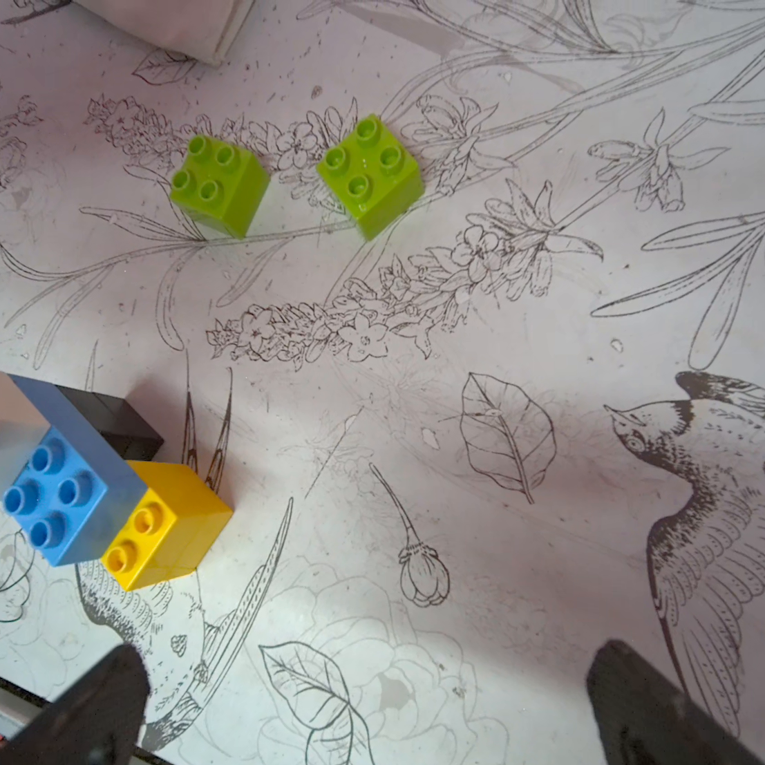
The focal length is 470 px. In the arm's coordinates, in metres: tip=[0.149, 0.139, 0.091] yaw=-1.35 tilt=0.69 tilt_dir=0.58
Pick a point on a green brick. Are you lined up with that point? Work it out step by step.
Green brick: at (366, 168)
Going straight down, the gripper lands at: (432, 591)
Error right in the image: about -0.020 m
Error up in the image: about 0.153 m
Image right, in the arm's axes = (cos(yaw), sin(yaw)) = (cos(-1.35), sin(-1.35)) = (0.219, -0.976)
Image up, in the arm's axes = (-sin(yaw), cos(yaw)) = (0.976, 0.219)
Move = error right * image right + error up * image up = -0.020 * (0.219, -0.976) + 0.153 * (0.976, 0.219) = (0.145, 0.053) m
Target = tip + move = (0.149, 0.139) + (0.145, 0.053) = (0.294, 0.192) m
Distance to move = sqrt(0.145^2 + 0.053^2) = 0.154 m
Lined up (within 0.02 m)? 0.154 >= 0.02, so no
